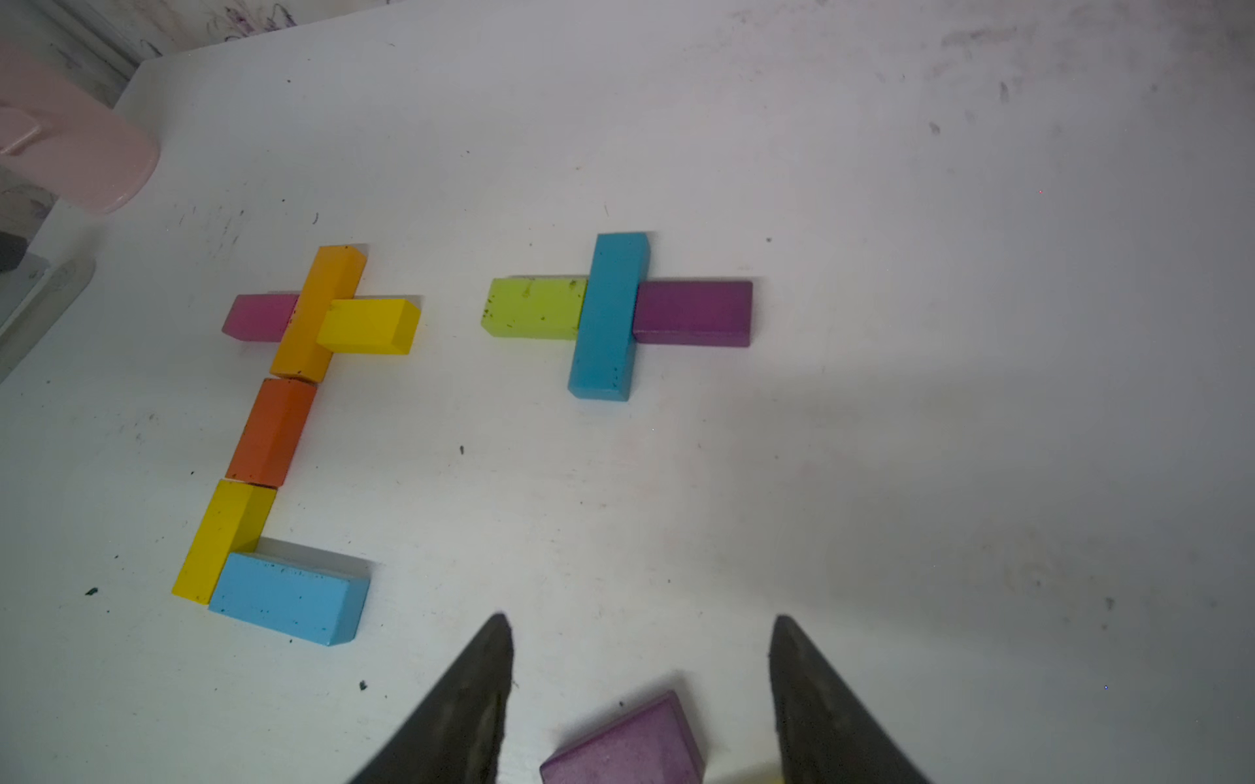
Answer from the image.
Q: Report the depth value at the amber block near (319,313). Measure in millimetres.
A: I'd estimate 290 millimetres.
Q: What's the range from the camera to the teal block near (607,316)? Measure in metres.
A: Around 0.24 metres.
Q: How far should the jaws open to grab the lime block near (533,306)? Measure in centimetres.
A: Probably around 3 centimetres.
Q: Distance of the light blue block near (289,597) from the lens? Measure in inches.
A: Maybe 9 inches.
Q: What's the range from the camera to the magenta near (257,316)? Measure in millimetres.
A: About 305 millimetres.
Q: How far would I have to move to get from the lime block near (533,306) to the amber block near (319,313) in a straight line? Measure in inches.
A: Just about 6 inches.
